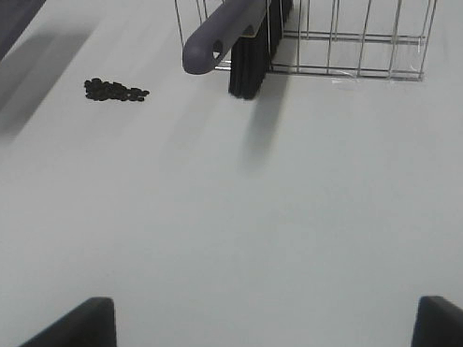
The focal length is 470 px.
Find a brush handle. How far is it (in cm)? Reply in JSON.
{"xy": [238, 18], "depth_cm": 43.3}
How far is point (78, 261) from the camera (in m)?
0.421
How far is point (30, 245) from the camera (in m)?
0.435
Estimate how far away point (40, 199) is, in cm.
46.9
